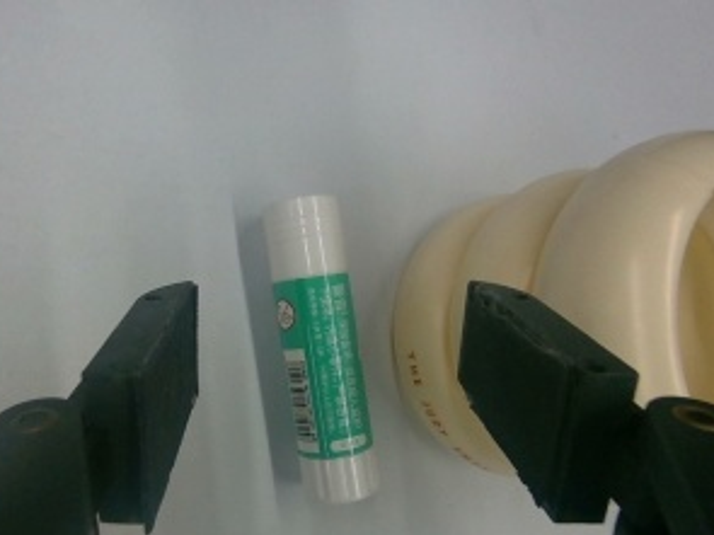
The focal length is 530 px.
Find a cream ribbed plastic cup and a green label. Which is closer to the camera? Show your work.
Cream ribbed plastic cup: pixel (618, 301), depth ~ 11.2 cm
Green label: pixel (320, 364), depth ~ 16.2 cm
Compare the depths: 11.2 < 16.2
Answer: cream ribbed plastic cup
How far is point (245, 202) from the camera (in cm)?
18.5
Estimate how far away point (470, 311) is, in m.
0.10
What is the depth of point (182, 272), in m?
0.17
